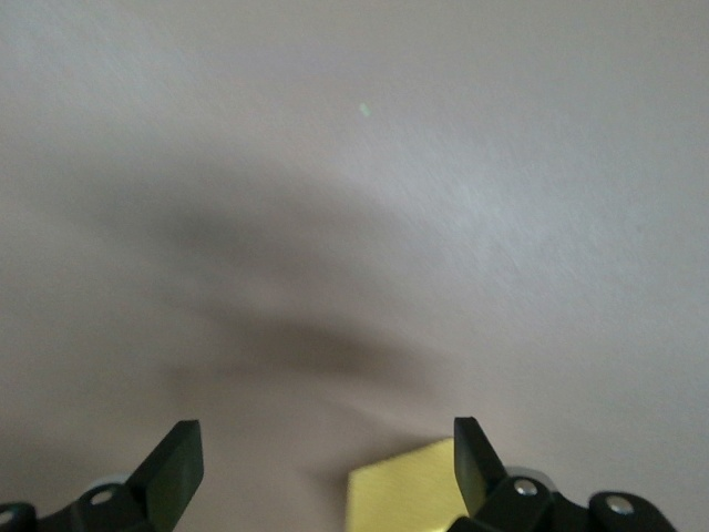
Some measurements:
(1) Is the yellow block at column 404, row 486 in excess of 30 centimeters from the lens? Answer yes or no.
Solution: No.
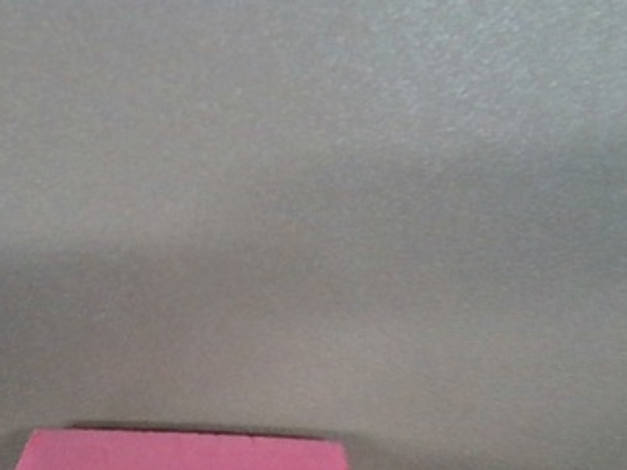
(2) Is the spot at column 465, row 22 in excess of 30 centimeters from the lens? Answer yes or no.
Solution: No.
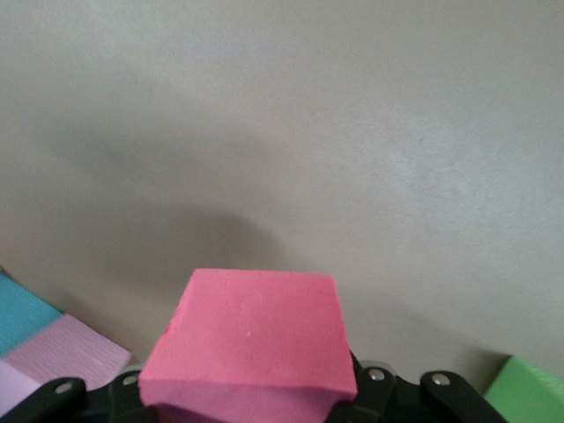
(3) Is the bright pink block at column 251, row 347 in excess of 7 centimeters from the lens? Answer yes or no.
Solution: Yes.
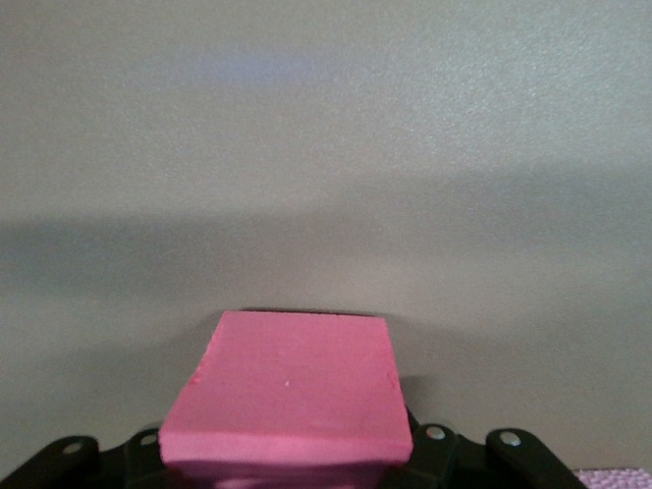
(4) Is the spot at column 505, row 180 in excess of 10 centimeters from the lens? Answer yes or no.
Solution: Yes.
